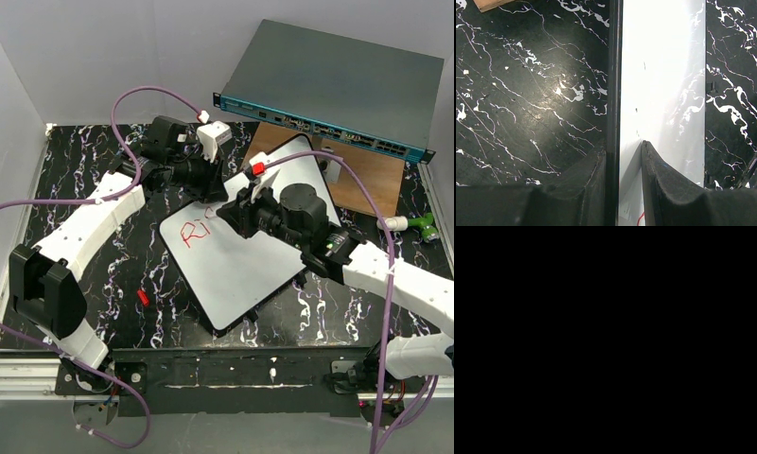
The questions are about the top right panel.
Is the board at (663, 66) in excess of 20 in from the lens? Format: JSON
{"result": false}
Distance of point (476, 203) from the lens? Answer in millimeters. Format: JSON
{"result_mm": 33}
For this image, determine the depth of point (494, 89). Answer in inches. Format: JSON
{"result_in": 12.8}
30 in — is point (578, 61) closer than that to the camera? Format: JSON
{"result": true}
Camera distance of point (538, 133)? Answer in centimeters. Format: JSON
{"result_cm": 33.4}
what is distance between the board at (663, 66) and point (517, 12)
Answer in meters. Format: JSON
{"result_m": 0.256}
